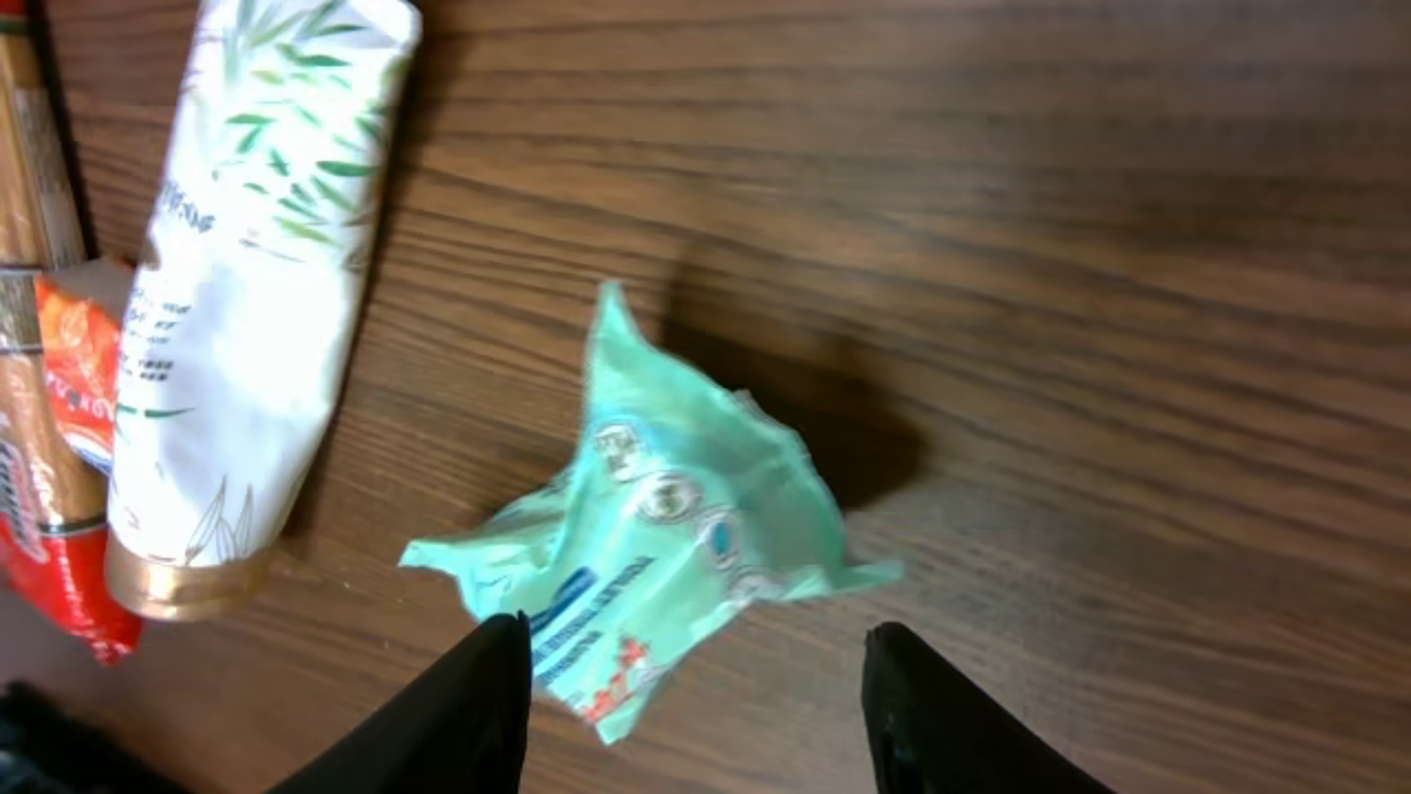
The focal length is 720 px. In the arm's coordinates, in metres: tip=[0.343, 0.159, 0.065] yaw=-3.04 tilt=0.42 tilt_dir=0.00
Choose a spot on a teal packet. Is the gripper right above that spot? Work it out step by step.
Teal packet: pixel (684, 528)
Going straight down, the gripper lands at: (796, 501)
Error right in the image ≈ -0.016 m
Error up in the image ≈ -0.002 m
Image right, in the arm's axes = (cos(yaw), sin(yaw)) = (cos(-3.04), sin(-3.04)) = (-0.995, -0.101)
Image up, in the arm's axes = (-sin(yaw), cos(yaw)) = (0.101, -0.995)
Move = error right × image right + error up × image up = -0.016 × (-0.995, -0.101) + (-0.002) × (0.101, -0.995) = (0.016, 0.004) m
New position = tip + move = (0.343, 0.159) + (0.016, 0.004) = (0.359, 0.163) m
Length of the move = √(0.016² + 0.004²) = 0.016 m
Lined up (within 0.02 m)? 0.016 < 0.02, so yes
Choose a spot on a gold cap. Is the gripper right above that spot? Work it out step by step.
Gold cap: pixel (164, 592)
Going straight down, the gripper lands at: (796, 501)
Error right in the image ≈ -0.200 m
Error up in the image ≈ -0.076 m
Image right, in the arm's axes = (cos(yaw), sin(yaw)) = (cos(-3.04), sin(-3.04)) = (-0.995, -0.101)
Image up, in the arm's axes = (-sin(yaw), cos(yaw)) = (0.101, -0.995)
Move = error right × image right + error up × image up = -0.200 × (-0.995, -0.101) + (-0.076) × (0.101, -0.995) = (0.191, 0.096) m
New position = tip + move = (0.343, 0.159) + (0.191, 0.096) = (0.534, 0.255) m
Length of the move = √(0.191² + 0.096²) = 0.214 m
Lined up (within 0.02 m)? 0.214 ≥ 0.02, so no
